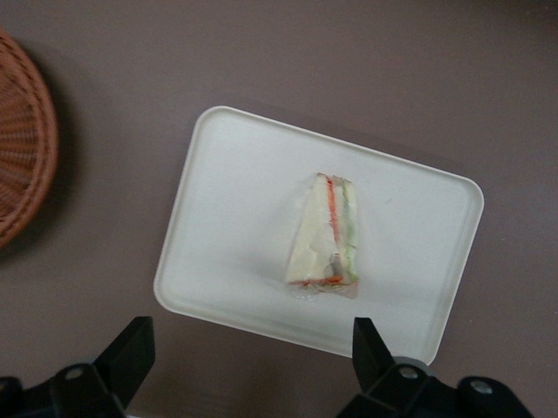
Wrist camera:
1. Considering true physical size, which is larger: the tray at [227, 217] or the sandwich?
the tray
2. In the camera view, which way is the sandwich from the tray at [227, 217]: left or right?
right
